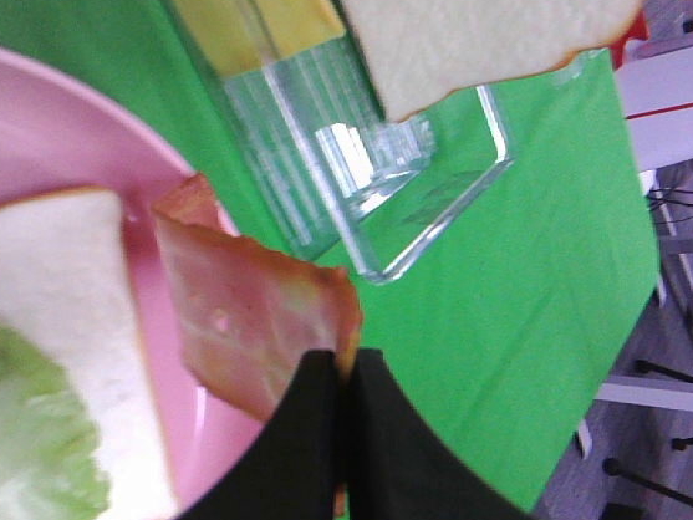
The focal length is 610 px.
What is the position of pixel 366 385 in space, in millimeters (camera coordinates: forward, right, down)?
(101, 3, 20)

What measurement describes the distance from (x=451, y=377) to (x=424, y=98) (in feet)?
0.515

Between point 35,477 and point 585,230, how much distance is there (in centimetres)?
44.5

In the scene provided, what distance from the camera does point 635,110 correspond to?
62.11 inches

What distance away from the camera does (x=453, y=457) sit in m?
0.082

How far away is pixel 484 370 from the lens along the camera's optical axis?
38.1cm

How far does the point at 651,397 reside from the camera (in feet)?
7.549

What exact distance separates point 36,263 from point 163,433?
0.222 ft

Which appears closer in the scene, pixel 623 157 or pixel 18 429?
pixel 18 429

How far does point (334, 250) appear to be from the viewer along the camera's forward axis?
28.9 cm

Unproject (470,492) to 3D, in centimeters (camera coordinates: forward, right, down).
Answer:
(7.3, 1.4, 2.7)

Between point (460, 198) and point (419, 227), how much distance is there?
3.0 centimetres

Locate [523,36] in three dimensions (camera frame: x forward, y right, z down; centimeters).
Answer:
(26.9, 7.8, -9.9)

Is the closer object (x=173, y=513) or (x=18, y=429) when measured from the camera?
(x=18, y=429)

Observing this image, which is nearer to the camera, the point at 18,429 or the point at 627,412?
the point at 18,429

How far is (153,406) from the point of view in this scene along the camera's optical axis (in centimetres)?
19.7

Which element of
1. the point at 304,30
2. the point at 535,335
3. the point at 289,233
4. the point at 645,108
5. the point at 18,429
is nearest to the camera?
the point at 18,429

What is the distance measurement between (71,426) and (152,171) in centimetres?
8.0

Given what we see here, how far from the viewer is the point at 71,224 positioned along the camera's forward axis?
18.0cm

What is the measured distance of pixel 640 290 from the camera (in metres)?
0.585

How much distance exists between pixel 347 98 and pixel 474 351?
0.558 feet

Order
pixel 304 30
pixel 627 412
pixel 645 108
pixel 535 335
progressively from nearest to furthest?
pixel 304 30
pixel 535 335
pixel 645 108
pixel 627 412

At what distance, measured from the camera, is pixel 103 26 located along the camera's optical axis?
21.7cm
